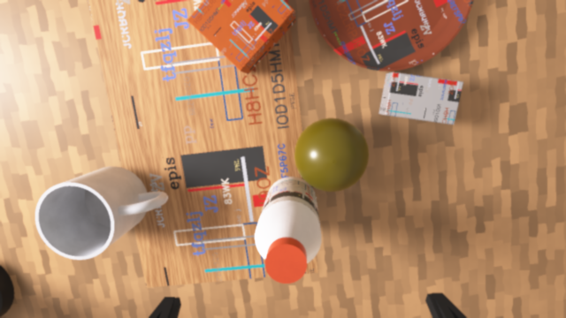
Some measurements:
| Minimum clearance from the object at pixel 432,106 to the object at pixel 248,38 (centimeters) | 10.9 |
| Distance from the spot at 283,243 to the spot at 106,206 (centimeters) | 18.5 |
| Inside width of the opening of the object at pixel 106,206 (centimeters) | 7.1 |
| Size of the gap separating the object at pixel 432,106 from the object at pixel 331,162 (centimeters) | 3.0 |
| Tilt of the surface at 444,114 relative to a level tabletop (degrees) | 0 |
